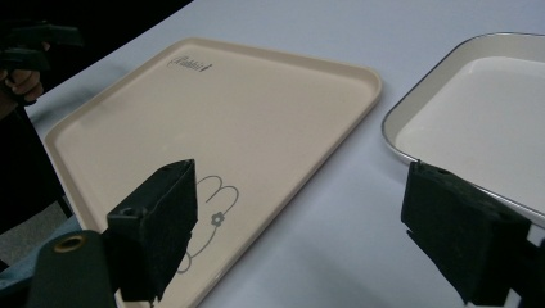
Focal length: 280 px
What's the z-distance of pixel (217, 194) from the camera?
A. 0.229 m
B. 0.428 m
A.
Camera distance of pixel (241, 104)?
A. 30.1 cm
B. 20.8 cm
A.
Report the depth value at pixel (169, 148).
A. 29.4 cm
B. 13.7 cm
A.
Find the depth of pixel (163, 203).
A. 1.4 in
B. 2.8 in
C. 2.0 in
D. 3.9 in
B.
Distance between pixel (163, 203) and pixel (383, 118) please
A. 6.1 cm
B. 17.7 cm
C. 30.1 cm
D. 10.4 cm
B.
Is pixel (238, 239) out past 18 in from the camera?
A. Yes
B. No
B.
